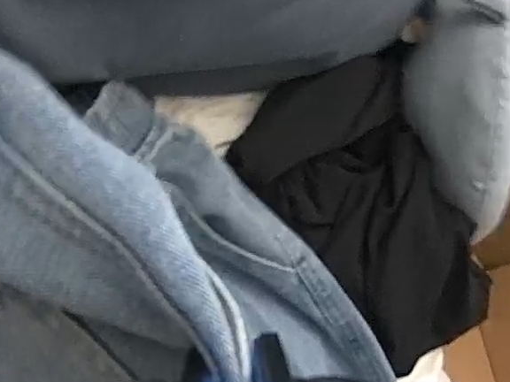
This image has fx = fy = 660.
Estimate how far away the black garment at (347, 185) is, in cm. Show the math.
Real span ≈ 22.9 cm
Edges: (308, 78), (414, 364)
Apparent span = √((414 - 308)² + (364 - 78)²) = 305 px
Distance = focal length · real span / apparent span = 660 · 22.9 / 305 = 49.6 cm
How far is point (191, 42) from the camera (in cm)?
38.1
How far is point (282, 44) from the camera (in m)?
0.41
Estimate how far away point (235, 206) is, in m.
0.42
